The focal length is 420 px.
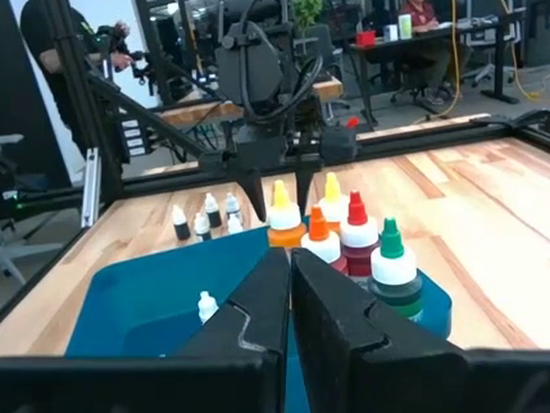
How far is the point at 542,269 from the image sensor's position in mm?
385

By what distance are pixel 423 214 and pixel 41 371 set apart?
20.92 inches

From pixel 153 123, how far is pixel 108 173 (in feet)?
0.417

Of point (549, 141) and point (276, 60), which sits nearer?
point (276, 60)

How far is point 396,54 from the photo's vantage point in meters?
3.879

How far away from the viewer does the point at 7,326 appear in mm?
440

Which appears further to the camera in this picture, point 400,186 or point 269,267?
point 400,186

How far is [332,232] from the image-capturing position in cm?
32.5

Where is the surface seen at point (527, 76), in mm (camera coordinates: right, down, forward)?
(2610, -1348, 4388)

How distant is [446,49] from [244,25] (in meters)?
3.913

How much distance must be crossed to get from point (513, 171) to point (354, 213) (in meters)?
0.406

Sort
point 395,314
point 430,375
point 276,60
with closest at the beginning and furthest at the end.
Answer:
point 430,375, point 395,314, point 276,60

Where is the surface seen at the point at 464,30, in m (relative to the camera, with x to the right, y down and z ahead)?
(1.574, -1.467, 3.502)

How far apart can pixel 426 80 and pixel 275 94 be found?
3.948m

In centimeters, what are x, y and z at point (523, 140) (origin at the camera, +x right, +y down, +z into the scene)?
(41.7, -11.1, 71.4)

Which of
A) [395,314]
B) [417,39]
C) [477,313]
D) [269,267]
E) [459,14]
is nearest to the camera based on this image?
[395,314]

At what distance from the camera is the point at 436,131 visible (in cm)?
79.4

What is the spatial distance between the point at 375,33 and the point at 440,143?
3360 millimetres

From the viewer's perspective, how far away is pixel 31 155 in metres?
2.758

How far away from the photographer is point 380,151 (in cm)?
76.1

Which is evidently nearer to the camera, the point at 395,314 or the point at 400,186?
the point at 395,314

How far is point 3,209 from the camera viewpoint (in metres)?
0.835

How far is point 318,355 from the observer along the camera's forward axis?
8.1 centimetres
